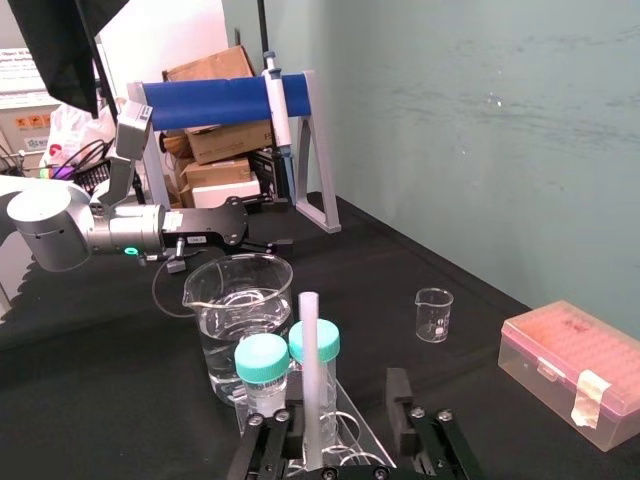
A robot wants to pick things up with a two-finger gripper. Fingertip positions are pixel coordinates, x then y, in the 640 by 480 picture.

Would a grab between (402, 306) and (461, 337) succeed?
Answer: Yes

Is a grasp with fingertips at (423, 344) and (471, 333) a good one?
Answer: No

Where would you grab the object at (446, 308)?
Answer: [[405, 316], [460, 323]]

